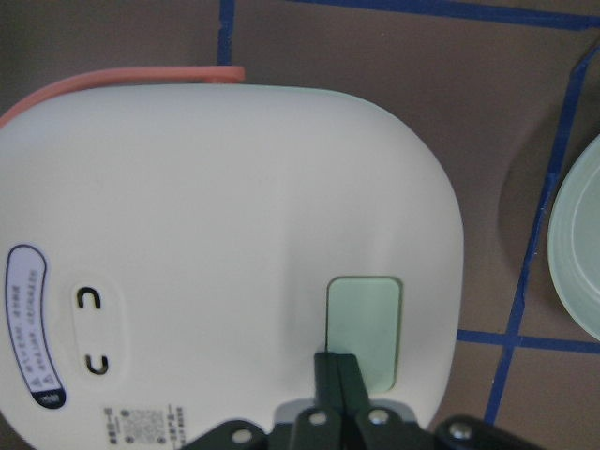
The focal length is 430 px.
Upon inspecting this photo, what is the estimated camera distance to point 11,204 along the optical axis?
14.2 cm

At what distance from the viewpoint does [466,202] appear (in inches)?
12.60

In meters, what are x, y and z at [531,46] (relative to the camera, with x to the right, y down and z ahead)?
(0.152, -0.119, 0.291)

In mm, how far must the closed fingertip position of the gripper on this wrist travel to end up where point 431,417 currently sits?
42

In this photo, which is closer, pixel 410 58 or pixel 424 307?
pixel 424 307

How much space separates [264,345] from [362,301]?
37 millimetres

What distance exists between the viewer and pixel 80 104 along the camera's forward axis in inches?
5.65

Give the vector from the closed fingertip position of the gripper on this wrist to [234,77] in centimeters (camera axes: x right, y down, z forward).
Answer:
(-3.8, -11.6, 0.9)

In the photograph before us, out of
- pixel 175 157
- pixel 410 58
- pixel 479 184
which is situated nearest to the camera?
pixel 175 157

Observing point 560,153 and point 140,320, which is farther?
point 560,153

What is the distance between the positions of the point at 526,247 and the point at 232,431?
29.1cm

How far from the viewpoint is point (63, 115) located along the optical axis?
0.141 m

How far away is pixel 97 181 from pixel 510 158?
277mm

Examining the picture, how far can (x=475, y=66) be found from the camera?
0.296 metres

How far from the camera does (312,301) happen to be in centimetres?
14.6

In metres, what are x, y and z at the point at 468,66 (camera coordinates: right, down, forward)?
(0.111, -0.107, 0.296)

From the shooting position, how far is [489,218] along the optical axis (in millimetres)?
323

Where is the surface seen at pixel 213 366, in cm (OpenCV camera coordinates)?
(-3.2, 5.1, 15.2)

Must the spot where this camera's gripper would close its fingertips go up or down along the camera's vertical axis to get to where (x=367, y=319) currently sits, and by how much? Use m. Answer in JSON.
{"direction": "up", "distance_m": 0.027}

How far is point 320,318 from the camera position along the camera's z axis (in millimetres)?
147

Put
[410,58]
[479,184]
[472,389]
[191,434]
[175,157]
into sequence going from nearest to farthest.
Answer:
[175,157] → [191,434] → [410,58] → [479,184] → [472,389]

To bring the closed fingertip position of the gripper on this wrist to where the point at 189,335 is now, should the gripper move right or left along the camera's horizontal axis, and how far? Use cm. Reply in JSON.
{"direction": "left", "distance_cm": 5.1}

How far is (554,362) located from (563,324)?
34mm

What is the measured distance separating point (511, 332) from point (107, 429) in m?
0.303

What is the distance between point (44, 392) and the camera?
156 millimetres

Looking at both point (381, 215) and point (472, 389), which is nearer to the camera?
point (381, 215)

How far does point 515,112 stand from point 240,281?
0.251 m
